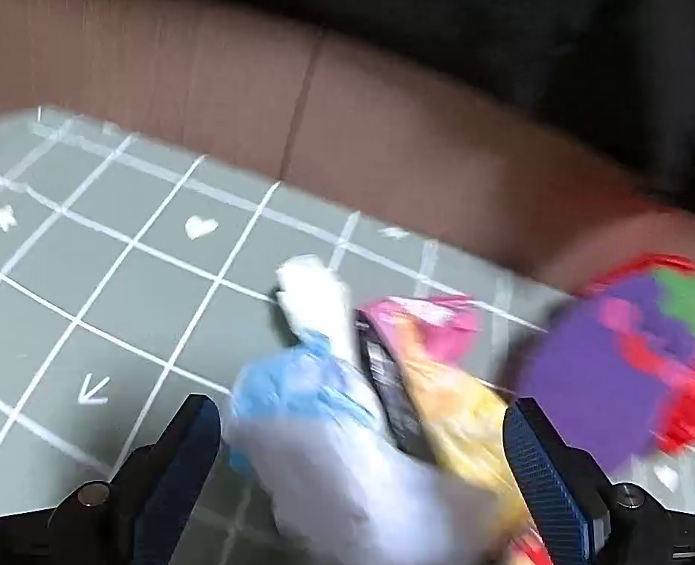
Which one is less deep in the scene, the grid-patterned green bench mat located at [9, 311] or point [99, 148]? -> The grid-patterned green bench mat located at [9, 311] is closest.
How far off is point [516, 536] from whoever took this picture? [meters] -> 0.149 meters, roughly.
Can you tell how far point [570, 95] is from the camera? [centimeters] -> Close to 17.3 centimeters.
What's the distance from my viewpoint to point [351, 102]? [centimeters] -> Somewhere near 21.7 centimeters.
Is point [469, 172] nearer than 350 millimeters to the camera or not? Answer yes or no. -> yes
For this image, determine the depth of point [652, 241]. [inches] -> Maybe 9.0 inches.
